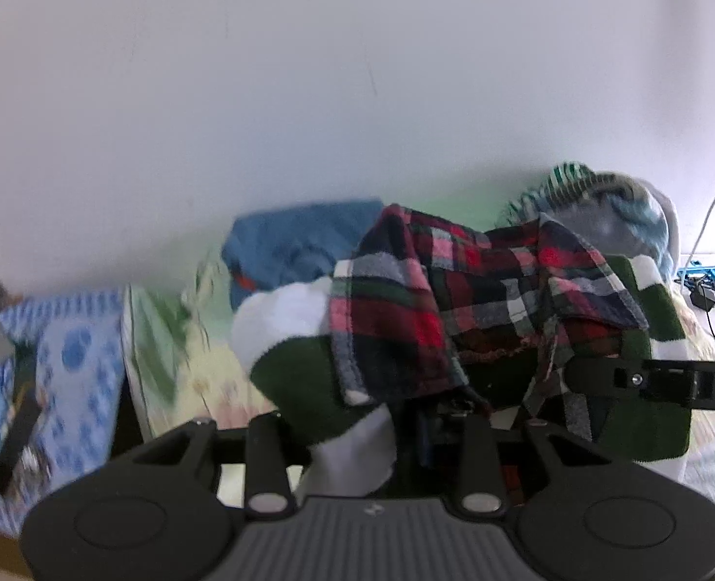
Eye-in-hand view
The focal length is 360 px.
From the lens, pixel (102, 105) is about 399 mm away.
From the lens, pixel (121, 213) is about 532 mm away.
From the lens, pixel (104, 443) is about 361 mm away.
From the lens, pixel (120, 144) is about 451 mm away.
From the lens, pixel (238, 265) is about 441 mm away.
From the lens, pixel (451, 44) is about 425 mm away.
